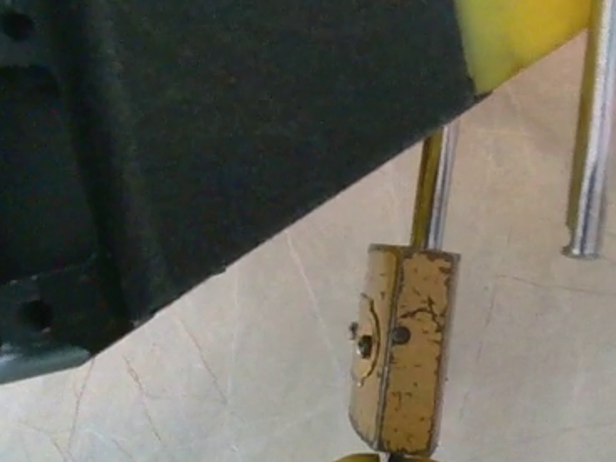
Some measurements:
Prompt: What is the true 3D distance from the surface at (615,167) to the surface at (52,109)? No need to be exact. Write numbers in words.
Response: ninety-four millimetres

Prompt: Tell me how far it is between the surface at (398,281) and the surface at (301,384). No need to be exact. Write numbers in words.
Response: fifty-six millimetres

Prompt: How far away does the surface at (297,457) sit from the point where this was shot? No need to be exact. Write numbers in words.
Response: one hundred twenty-six millimetres

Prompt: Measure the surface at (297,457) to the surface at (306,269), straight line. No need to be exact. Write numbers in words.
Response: thirty-eight millimetres

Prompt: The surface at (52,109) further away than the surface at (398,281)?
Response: no

